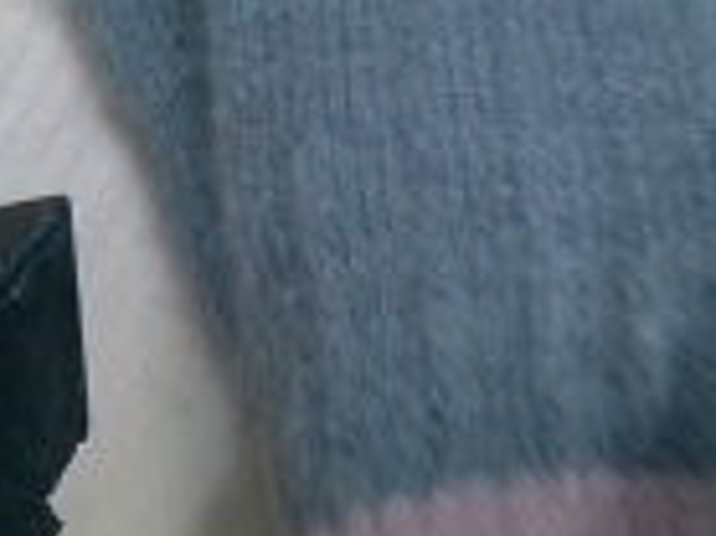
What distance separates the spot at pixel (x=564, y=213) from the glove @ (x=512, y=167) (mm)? The distance is about 8 millimeters.
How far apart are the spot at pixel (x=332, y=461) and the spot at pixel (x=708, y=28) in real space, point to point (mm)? roughly 77 millimeters
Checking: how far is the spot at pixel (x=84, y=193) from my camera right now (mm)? Somewhere near 150 millimeters.
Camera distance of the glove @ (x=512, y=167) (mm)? The glove @ (x=512, y=167) sits about 136 millimeters away.
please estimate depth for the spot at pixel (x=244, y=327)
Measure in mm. I'd estimate 136 millimeters.
